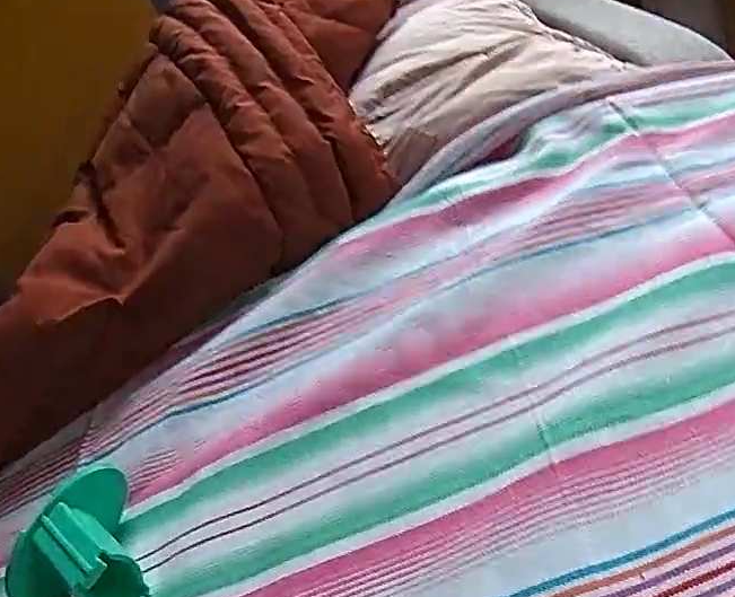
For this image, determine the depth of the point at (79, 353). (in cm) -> 36.8cm.
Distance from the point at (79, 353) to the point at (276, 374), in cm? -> 13.2cm.
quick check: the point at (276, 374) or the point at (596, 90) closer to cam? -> The point at (276, 374).
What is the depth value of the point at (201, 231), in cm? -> 38.0cm.
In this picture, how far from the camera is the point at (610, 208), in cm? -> 30.0cm.
